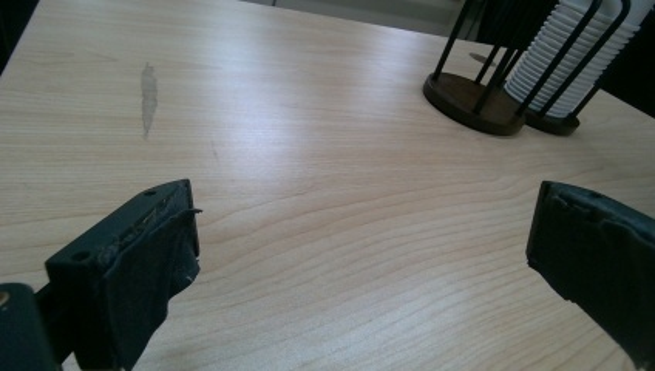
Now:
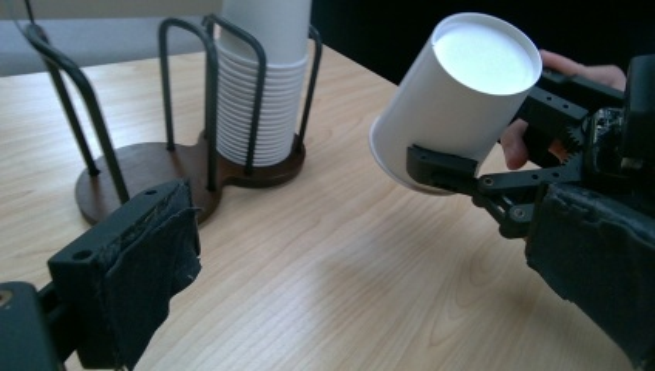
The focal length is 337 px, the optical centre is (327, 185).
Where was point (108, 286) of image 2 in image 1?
on the gripper
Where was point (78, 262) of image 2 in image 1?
on the gripper
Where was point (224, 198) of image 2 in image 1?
[518, 128]
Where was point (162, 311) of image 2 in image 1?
on the gripper
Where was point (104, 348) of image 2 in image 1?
on the gripper
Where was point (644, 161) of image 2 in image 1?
out of view
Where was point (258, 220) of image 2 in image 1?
[551, 150]
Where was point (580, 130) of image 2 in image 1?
out of view
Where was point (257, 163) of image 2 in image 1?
[546, 111]
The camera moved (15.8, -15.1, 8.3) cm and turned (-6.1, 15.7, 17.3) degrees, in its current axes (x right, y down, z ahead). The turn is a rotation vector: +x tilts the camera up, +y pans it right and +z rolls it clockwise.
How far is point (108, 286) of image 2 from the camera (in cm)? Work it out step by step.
In image 1: it moves with the camera, so can't triangulate
Depth by eye ≈ 5.6 cm
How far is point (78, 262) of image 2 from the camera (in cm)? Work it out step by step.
In image 1: it moves with the camera, so can't triangulate
Depth by eye ≈ 5.3 cm
